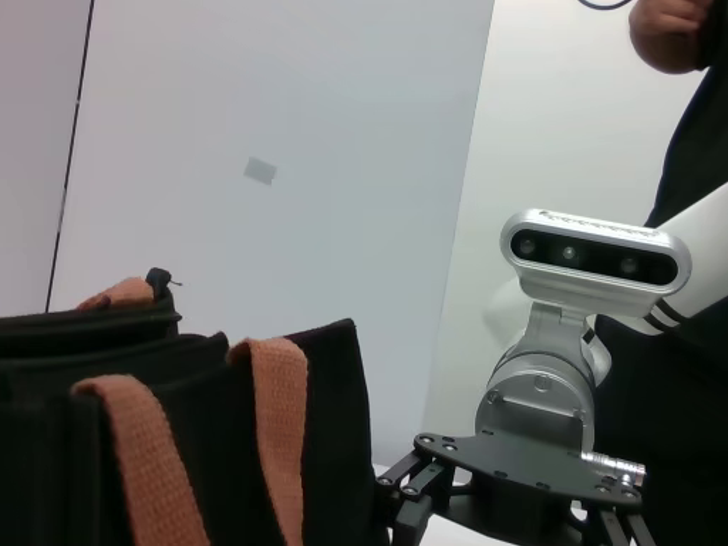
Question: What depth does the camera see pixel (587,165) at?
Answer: It's 193.5 centimetres away.

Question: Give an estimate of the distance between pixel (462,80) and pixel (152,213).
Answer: Just about 33.1 centimetres.

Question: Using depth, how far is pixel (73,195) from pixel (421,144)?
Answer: I'd say 35.2 centimetres.

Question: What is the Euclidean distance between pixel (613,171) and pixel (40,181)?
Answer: They're about 141.0 centimetres apart.

